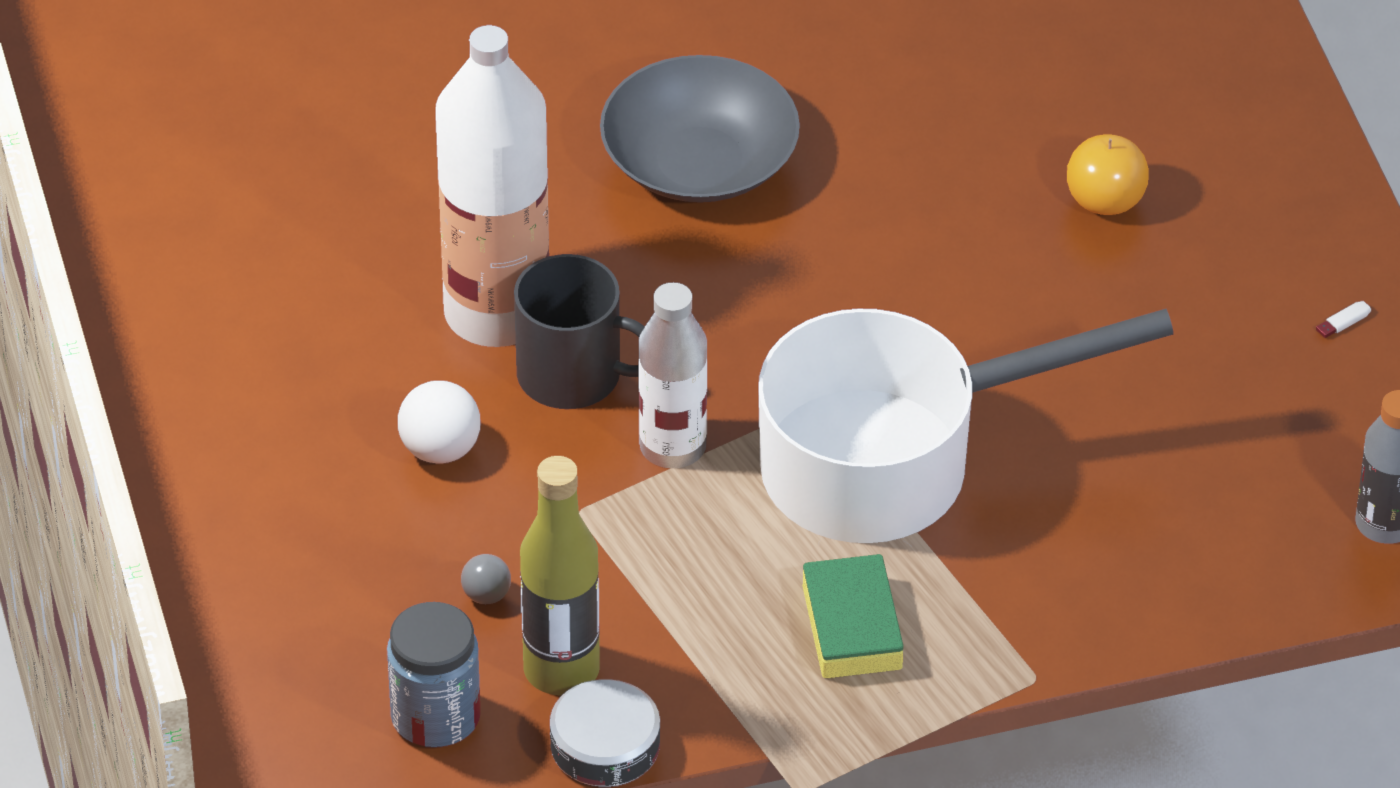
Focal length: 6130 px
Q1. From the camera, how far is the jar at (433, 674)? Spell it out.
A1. four hundred sixty-nine centimetres

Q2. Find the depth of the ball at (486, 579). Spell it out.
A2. four hundred eighty-three centimetres

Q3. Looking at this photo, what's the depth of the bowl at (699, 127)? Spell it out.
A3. five hundred twenty-one centimetres

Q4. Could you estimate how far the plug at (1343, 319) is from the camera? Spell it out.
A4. five hundred six centimetres

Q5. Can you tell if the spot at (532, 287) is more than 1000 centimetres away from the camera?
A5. no

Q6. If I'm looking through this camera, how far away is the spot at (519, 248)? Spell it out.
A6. four hundred ninety-seven centimetres

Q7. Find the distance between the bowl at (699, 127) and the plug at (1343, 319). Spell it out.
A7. fifty-eight centimetres

